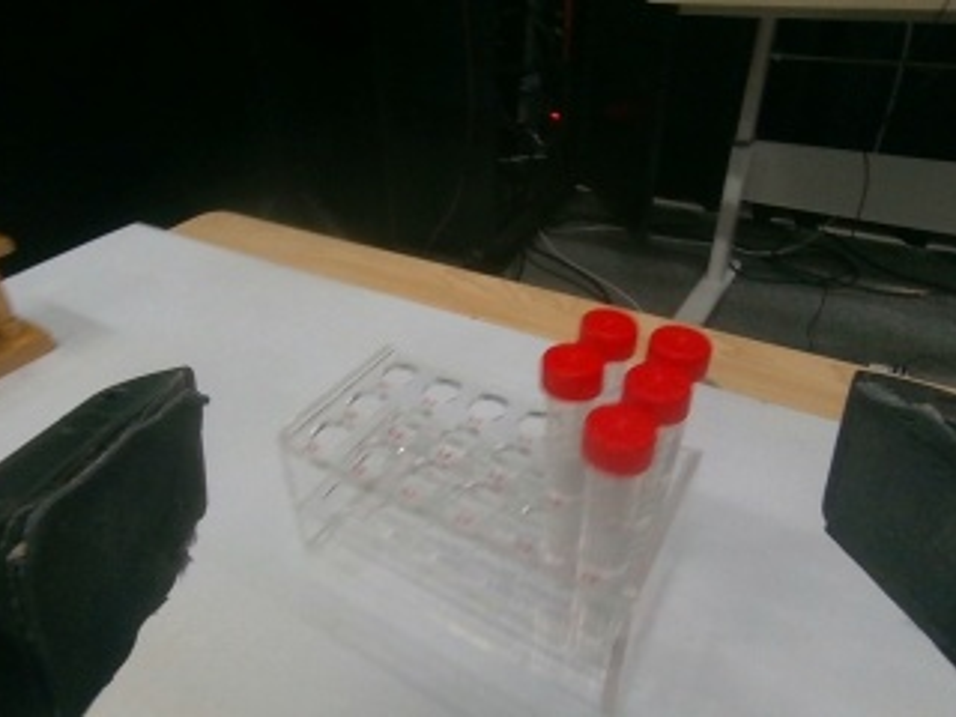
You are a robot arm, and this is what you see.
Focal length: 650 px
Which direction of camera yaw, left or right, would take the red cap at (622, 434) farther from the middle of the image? left
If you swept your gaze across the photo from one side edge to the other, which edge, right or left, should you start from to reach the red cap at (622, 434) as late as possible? left
